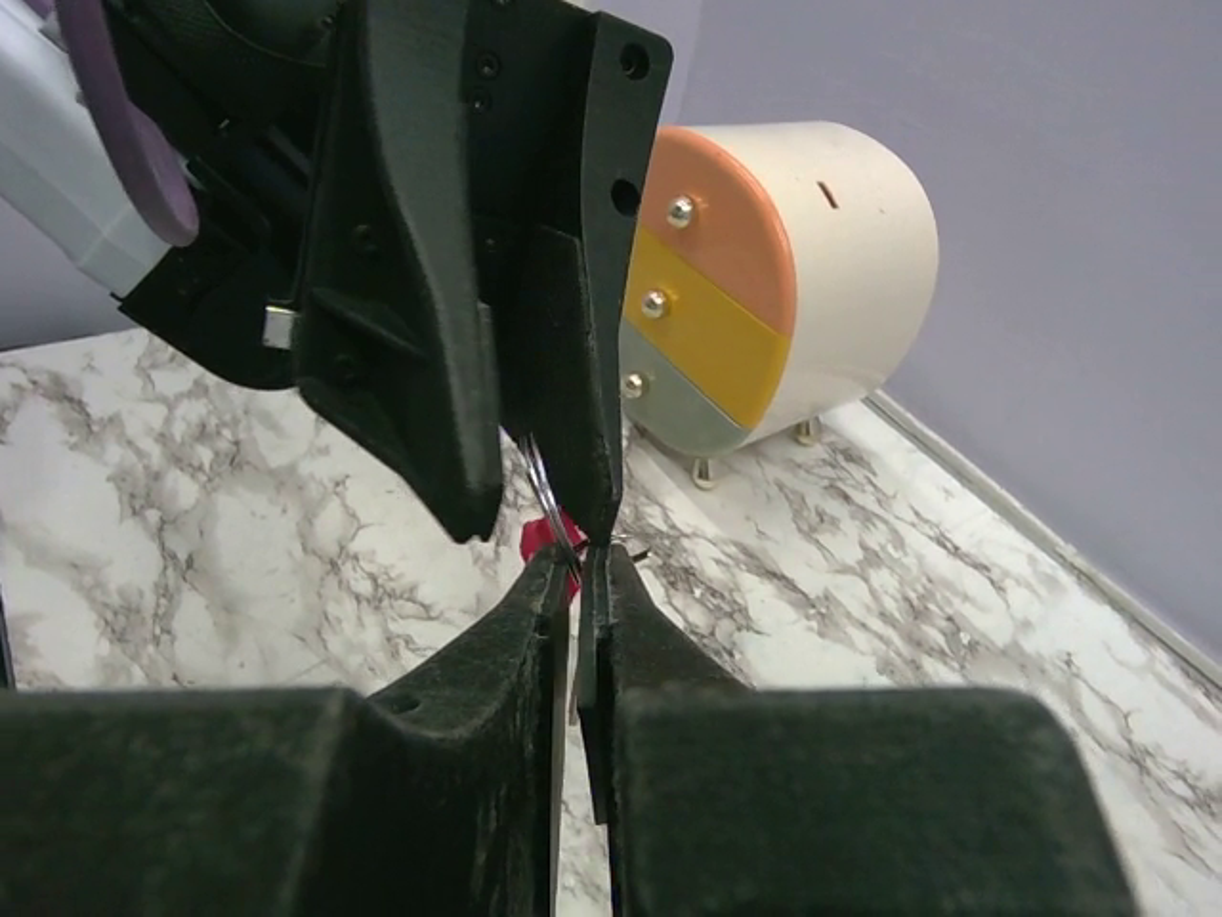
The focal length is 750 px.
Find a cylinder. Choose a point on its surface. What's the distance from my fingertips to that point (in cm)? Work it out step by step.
Where the fingertips would meet: at (580, 554), depth ≈ 14.9 cm
Cylinder: at (783, 276), depth ≈ 47.2 cm
Ahead = object depth − fingertip depth = 47.2 − 14.9 = 32.3 cm
Right of the fingertips ≈ 11.3 cm
Down from the fingertips ≈ -13.5 cm
Straight-line distance = √(ahead² + right² + down²) = √(32.3² + 11.3² + (-13.5)²) = 36.8 cm
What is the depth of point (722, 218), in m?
0.50
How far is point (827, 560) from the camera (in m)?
0.59
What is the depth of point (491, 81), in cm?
17.0
